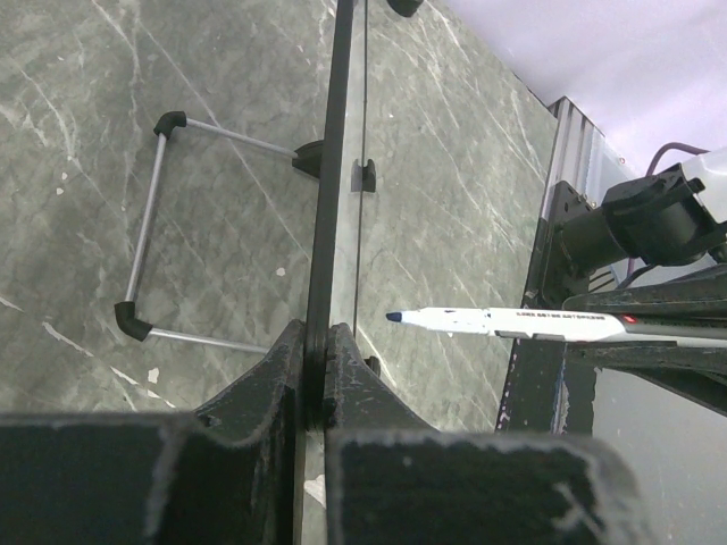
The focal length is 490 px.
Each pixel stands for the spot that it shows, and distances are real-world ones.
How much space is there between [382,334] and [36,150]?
25.9cm

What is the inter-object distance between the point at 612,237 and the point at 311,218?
315 mm

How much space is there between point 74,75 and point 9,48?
37 millimetres

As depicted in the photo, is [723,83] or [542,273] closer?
[542,273]

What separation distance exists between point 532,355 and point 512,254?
108 mm

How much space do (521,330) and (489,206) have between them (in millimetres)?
381

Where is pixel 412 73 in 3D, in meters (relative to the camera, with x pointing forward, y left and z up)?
(0.533, -0.053, 0.215)

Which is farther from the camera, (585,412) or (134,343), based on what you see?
(585,412)

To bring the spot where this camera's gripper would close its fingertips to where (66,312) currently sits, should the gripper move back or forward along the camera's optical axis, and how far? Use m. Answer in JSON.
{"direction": "forward", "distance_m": 0.109}

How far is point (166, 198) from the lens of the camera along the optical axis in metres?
0.316

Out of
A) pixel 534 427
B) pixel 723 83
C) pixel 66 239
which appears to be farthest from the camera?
pixel 723 83

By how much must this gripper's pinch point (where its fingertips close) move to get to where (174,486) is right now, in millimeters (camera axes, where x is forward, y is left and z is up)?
(-115, 0, 3)

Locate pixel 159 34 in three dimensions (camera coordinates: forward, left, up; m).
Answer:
(0.359, 0.153, 0.178)

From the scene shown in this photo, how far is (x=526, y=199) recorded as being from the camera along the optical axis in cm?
57.3

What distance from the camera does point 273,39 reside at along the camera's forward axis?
1.404ft

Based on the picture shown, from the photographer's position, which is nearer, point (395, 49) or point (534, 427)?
point (534, 427)

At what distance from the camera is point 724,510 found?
1.881 ft

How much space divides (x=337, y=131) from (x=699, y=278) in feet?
0.403

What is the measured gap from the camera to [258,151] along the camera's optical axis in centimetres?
37.4

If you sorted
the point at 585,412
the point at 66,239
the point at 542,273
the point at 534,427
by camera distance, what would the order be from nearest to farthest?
1. the point at 66,239
2. the point at 534,427
3. the point at 585,412
4. the point at 542,273

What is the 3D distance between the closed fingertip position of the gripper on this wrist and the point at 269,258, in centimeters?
20.6

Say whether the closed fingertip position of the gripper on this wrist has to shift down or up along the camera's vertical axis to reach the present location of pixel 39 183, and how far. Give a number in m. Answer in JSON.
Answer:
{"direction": "up", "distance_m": 0.070}

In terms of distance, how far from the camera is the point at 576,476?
3.3 centimetres

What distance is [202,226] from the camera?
32.4 cm

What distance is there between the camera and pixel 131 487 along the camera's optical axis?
3.1 centimetres

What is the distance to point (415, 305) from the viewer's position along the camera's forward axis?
1.347ft

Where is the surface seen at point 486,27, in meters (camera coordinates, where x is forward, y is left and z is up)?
(0.699, -0.174, 0.346)
